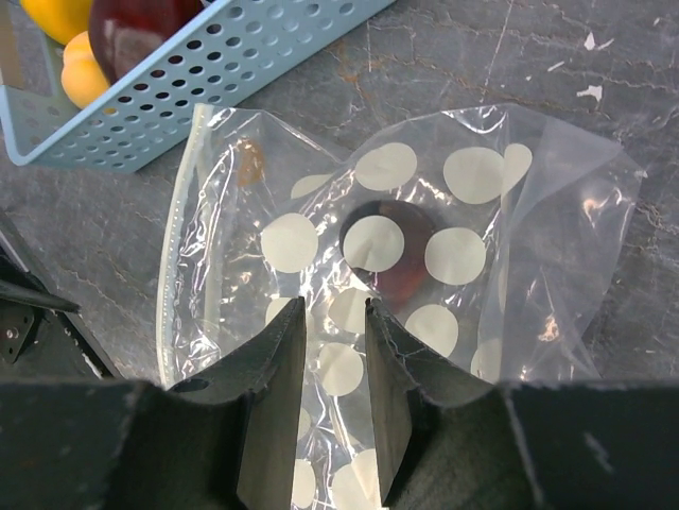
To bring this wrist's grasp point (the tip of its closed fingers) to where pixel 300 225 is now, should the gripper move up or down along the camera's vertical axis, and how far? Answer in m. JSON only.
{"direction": "up", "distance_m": 0.031}

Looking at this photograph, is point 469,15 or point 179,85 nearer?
point 469,15

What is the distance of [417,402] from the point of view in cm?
5.8

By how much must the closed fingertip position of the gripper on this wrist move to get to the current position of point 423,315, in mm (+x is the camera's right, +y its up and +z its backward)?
(44, -13, -60)

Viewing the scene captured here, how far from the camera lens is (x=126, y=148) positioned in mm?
298

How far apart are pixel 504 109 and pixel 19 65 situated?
33.9cm

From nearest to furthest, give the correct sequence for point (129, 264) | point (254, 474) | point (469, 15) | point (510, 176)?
1. point (254, 474)
2. point (510, 176)
3. point (469, 15)
4. point (129, 264)

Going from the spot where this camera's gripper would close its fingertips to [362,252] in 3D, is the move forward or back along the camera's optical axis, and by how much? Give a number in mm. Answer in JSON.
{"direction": "forward", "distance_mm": 38}

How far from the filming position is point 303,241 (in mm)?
199

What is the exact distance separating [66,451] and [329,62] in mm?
273

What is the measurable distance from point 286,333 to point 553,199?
0.141m

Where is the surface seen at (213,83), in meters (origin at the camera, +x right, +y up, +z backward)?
(-0.079, 0.109, -0.260)

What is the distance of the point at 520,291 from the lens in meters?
0.191

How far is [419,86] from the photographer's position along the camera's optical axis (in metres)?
0.239

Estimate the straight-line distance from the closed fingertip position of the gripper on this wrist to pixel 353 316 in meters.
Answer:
0.054

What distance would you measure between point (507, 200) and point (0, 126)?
50.2 cm

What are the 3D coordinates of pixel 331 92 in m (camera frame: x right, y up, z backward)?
(-0.005, 0.104, -0.264)

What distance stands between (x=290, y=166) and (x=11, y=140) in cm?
20.0

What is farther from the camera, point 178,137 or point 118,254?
point 118,254

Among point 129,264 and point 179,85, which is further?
point 129,264

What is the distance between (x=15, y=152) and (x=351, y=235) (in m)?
0.245

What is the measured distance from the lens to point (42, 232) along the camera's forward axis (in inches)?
15.81

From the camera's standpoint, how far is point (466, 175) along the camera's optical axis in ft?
0.623

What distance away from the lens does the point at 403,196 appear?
7.61 inches

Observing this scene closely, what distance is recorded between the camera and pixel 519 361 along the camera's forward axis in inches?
7.44

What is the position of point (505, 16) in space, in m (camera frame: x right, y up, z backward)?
(0.089, 0.128, -0.219)

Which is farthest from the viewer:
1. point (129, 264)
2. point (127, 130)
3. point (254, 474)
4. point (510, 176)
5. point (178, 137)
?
point (129, 264)
